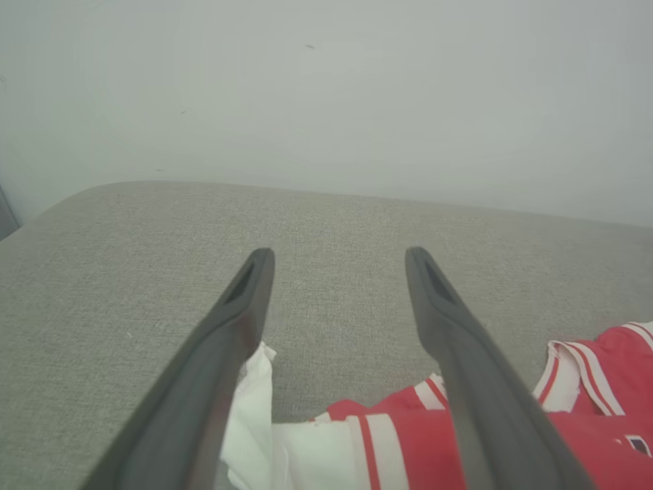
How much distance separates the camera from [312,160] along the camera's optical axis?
589 mm

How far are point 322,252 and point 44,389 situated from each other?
219 mm

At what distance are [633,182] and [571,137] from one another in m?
0.17

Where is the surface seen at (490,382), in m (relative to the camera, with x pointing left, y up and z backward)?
(-0.030, -0.025, -0.060)

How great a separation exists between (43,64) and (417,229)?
0.65m

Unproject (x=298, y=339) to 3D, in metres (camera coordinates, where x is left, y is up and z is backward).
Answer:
(0.019, -0.067, -0.242)

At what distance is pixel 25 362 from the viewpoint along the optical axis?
22.2cm

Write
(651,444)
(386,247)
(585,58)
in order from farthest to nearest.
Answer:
(585,58) > (386,247) > (651,444)

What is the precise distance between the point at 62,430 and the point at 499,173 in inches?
25.26

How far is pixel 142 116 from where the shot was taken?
573 millimetres

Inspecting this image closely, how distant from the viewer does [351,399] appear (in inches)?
8.10

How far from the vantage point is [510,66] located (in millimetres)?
479

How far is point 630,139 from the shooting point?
522 millimetres

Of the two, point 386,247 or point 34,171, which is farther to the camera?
point 34,171

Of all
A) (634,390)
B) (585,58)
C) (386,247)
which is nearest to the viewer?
(634,390)

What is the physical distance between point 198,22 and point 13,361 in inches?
18.92

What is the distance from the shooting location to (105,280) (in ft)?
0.93

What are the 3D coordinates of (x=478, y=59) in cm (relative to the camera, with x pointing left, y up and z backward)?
(-23.1, 28.3, -47.9)

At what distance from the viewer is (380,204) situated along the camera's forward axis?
426mm

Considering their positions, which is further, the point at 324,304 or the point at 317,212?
the point at 317,212

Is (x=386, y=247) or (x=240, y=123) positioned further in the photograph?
(x=240, y=123)

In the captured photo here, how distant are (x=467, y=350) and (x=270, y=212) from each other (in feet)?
1.13

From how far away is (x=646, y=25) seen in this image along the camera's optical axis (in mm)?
429
